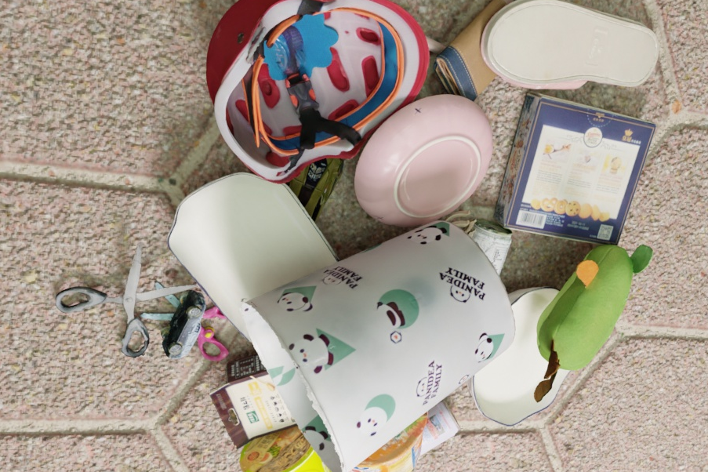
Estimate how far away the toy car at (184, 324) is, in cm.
89.6
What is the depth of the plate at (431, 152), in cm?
88.6
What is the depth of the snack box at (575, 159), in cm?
98.3
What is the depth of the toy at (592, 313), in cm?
96.6
